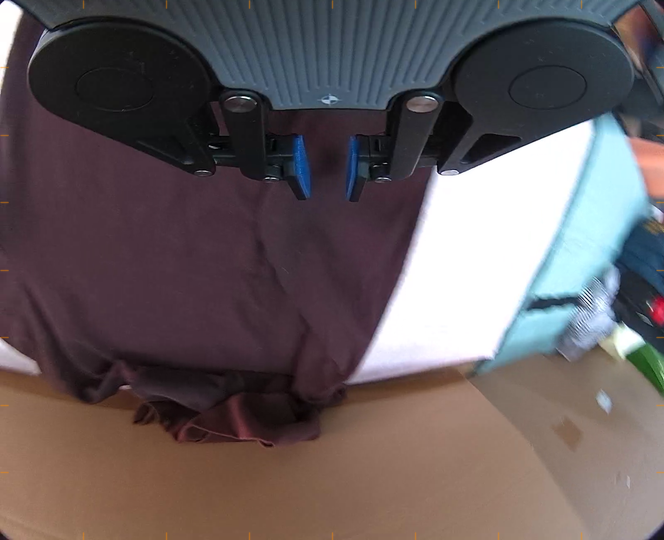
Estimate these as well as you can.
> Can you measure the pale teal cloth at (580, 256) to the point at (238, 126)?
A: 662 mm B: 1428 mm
A
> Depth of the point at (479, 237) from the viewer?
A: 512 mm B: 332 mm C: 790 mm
B
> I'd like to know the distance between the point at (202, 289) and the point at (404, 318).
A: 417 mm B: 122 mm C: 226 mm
C
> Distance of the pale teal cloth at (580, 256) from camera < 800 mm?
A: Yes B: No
A
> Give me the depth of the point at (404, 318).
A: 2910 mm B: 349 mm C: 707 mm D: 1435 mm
B
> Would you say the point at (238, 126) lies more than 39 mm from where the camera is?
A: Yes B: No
A
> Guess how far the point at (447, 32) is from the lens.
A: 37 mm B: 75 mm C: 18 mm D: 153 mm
A
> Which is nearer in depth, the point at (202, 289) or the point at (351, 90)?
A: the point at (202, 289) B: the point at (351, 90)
B
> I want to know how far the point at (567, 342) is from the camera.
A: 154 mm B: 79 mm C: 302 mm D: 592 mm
D
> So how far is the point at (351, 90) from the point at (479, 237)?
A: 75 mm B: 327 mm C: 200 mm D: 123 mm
B
